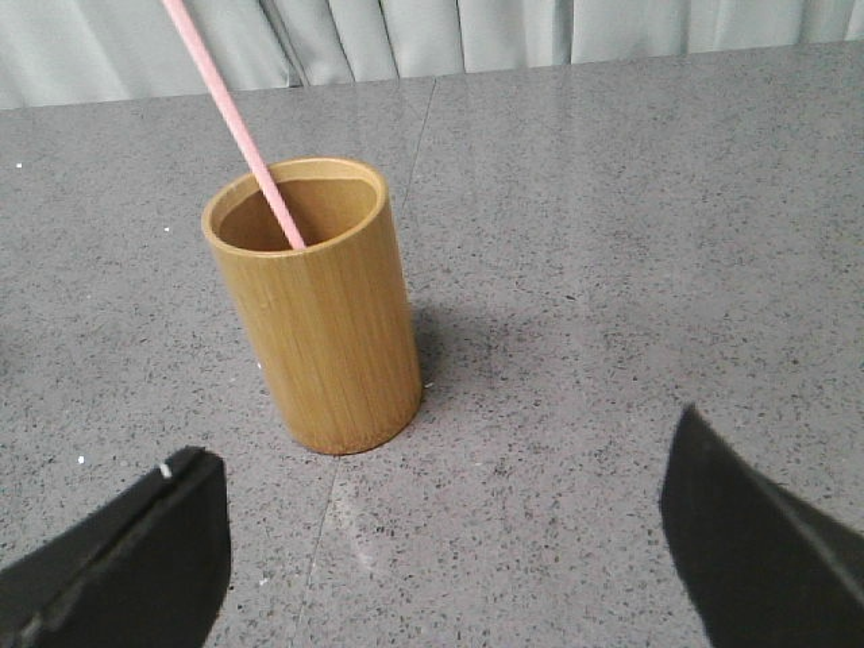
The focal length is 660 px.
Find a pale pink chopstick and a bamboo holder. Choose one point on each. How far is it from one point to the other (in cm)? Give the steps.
Pale pink chopstick: at (205, 61), depth: about 29.4 cm
Bamboo holder: at (321, 309), depth: about 28.3 cm
Gap in the image plane: about 12.1 cm
Depth gap = 29.4 - 28.3 = 1.1 cm
Distance = sqrt(gap in the image plane^2 + depth gap^2) = sqrt(12.1^2 + 1.1^2) = 12.1 cm
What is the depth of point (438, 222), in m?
0.500
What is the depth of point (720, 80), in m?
0.611
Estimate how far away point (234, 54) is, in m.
0.722
